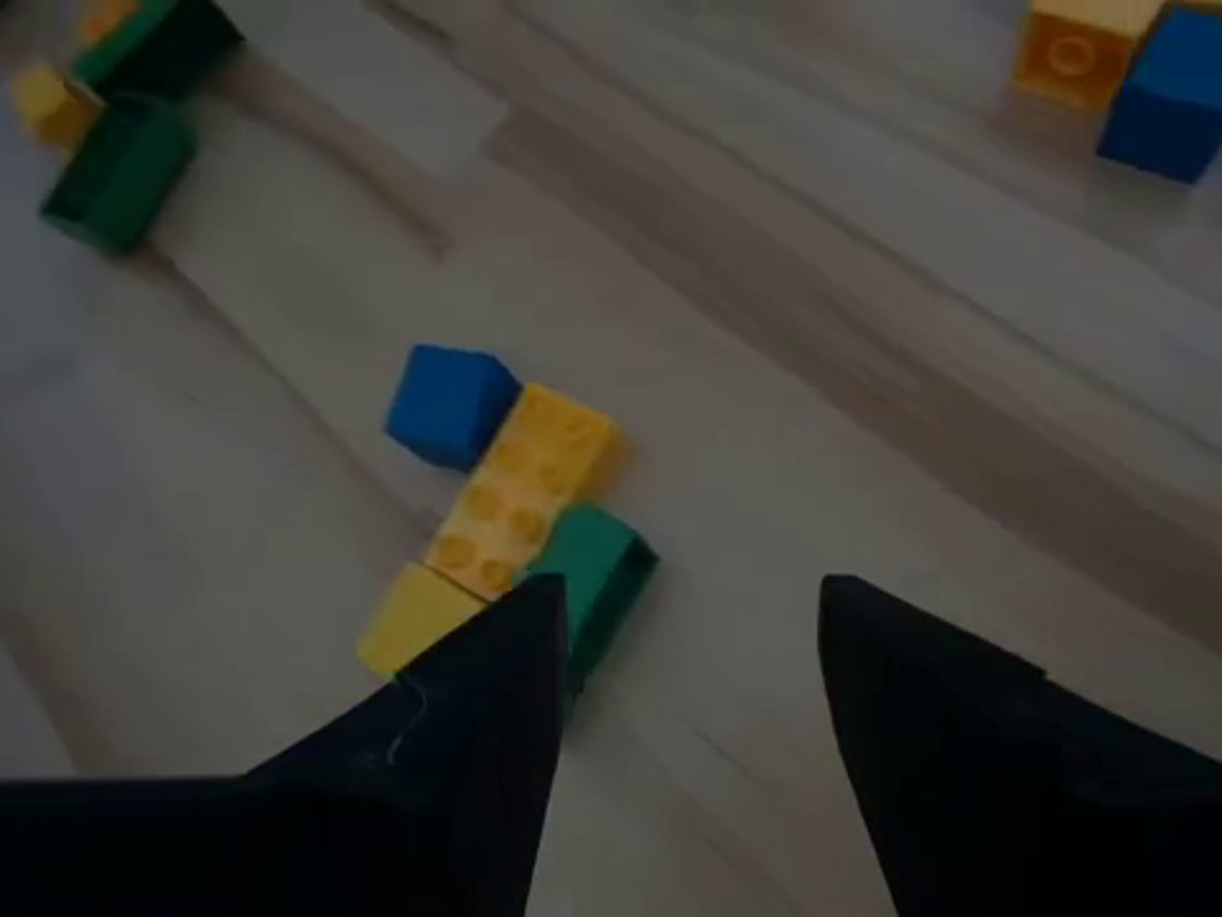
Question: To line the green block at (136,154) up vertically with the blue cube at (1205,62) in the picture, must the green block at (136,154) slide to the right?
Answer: yes

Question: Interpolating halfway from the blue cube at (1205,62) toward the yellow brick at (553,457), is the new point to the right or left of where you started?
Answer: left

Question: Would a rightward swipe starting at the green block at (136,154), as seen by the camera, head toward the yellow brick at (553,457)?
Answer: yes

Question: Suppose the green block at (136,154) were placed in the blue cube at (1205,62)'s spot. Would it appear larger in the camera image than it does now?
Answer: yes

